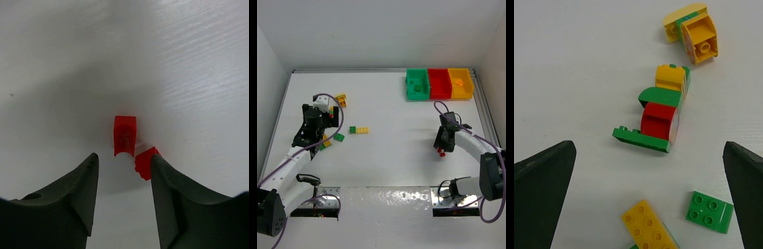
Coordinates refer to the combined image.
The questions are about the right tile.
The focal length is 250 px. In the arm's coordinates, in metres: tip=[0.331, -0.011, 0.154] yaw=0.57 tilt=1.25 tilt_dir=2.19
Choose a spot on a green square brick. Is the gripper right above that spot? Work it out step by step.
Green square brick: pixel (709, 211)
Going straight down, the gripper lands at: (672, 179)
Offset right in the picture ≈ 0.040 m
Offset up in the picture ≈ -0.036 m
Picture right, in the arm's axes = (cos(yaw), sin(yaw)) = (cos(0.57), sin(0.57)) = (0.842, 0.540)
Picture up, in the arm's axes = (-sin(yaw), cos(yaw)) = (-0.540, 0.842)
Move = offset right · picture right + offset up · picture up = 0.040 · (0.842, 0.540) + (-0.036) · (-0.540, 0.842) = (0.053, -0.009) m
Goal = tip + move = (0.331, -0.011) + (0.053, -0.009) = (0.384, -0.020) m
Length of the move = √(0.053² + (-0.009)²) = 0.054 m
Lined up (within 0.02 m)? 0.054 ≥ 0.02, so no
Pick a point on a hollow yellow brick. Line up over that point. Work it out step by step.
Hollow yellow brick: pixel (697, 30)
Going straight down, the gripper lands at: (672, 179)
Offset right in the picture ≈ 0.039 m
Offset up in the picture ≈ 0.171 m
Picture right, in the arm's axes = (cos(yaw), sin(yaw)) = (cos(0.57), sin(0.57)) = (0.842, 0.540)
Picture up, in the arm's axes = (-sin(yaw), cos(yaw)) = (-0.540, 0.842)
Move = offset right · picture right + offset up · picture up = 0.039 · (0.842, 0.540) + 0.171 · (-0.540, 0.842) = (-0.060, 0.165) m
Goal = tip + move = (0.331, -0.011) + (-0.060, 0.165) = (0.271, 0.154) m
Length of the move = √((-0.060)² + 0.165²) = 0.176 m
Lined up before the move (within 0.02 m)? 0.176 ≥ 0.02, so no
